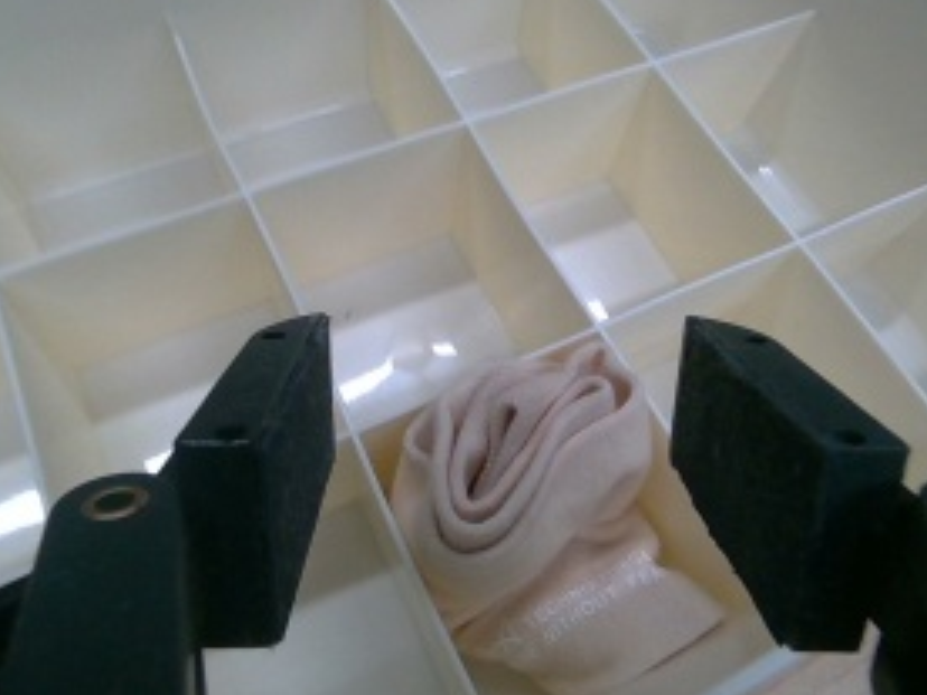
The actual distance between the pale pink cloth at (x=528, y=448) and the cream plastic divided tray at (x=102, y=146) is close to 0.159 m.
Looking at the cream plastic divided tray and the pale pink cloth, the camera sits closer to the pale pink cloth.
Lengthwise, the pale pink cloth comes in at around 0.069 m.
